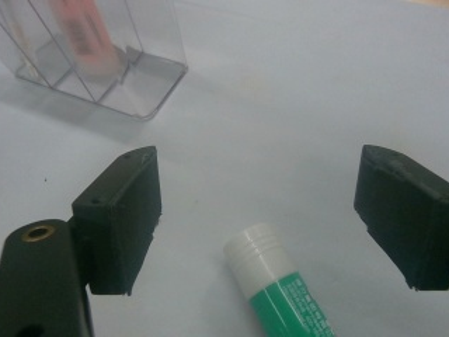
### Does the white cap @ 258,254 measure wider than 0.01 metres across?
yes

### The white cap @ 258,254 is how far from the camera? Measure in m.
0.13 metres

